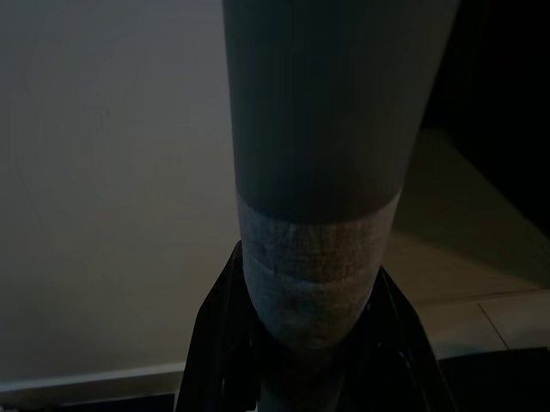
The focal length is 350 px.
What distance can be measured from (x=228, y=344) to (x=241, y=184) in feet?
0.092

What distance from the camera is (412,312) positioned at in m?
0.069

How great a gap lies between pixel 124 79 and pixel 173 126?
2.96 inches

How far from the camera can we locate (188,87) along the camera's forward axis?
0.414 meters

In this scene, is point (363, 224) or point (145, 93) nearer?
point (363, 224)

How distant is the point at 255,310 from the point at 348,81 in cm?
4.4

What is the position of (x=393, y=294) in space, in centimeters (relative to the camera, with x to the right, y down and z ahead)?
(2.3, 1.9, 7.2)

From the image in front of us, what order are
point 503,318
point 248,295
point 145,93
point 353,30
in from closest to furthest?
point 353,30, point 248,295, point 145,93, point 503,318

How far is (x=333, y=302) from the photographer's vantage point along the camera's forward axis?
60 millimetres

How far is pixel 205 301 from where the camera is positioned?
71mm

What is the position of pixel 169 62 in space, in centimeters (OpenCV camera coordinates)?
(-12.4, -15.9, 39.6)

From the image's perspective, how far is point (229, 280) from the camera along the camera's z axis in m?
0.073

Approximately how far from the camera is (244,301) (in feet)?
0.224

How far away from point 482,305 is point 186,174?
0.850 m

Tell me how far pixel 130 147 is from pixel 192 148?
8.0 centimetres

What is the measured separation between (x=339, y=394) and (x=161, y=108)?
1.352ft

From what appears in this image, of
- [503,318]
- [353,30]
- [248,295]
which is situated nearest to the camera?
[353,30]

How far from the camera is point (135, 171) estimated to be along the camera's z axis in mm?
469

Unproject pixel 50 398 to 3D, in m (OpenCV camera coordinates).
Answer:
(-0.532, 0.458, 0.805)

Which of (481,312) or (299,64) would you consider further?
(481,312)

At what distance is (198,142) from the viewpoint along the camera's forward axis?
0.454 metres

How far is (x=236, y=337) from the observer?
6.2 centimetres

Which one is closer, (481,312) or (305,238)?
(305,238)
